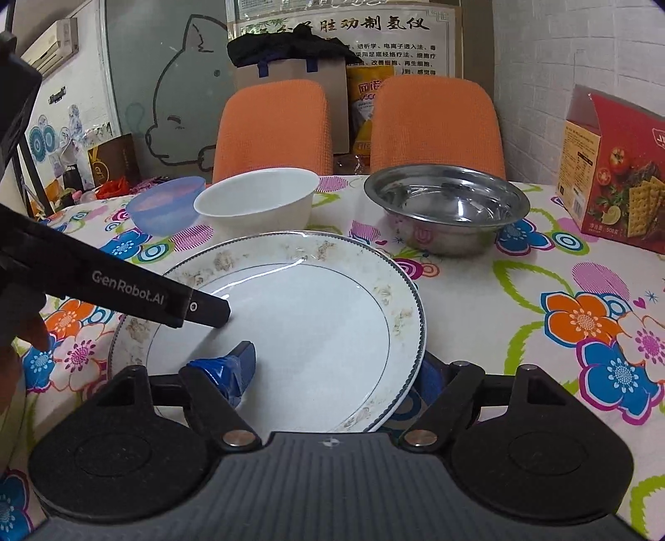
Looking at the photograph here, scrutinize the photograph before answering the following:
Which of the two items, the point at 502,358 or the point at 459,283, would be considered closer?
the point at 502,358

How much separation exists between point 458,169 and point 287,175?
0.554ft

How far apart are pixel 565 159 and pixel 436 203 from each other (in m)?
0.210

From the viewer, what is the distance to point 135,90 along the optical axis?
1.165 meters

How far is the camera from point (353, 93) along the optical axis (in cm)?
99.9

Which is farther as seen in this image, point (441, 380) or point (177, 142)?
point (177, 142)

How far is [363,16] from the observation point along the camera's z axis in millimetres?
877

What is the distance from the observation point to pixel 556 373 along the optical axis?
135 mm

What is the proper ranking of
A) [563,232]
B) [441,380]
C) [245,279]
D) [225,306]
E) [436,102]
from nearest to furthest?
[441,380], [225,306], [245,279], [563,232], [436,102]

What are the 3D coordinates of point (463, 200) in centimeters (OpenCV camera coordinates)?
(12.0, -6.8, 26.4)

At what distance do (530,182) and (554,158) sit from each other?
0.167 meters

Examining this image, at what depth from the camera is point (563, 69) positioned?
465 mm

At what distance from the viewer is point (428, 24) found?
0.851m

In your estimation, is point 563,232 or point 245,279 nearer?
point 245,279

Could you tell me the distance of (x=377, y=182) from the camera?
26.0 centimetres

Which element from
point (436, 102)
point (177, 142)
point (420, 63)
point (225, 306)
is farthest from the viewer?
point (177, 142)

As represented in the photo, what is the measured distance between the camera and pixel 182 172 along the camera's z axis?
1430 mm

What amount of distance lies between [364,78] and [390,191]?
37.98 inches

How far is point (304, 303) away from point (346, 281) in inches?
1.08

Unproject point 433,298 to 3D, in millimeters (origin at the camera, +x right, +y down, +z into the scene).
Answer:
(65, 16, 196)

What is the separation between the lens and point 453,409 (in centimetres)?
6.7

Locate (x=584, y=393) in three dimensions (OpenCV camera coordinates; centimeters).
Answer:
(13.7, 6.5, 11.9)

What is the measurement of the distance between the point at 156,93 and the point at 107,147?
373 mm
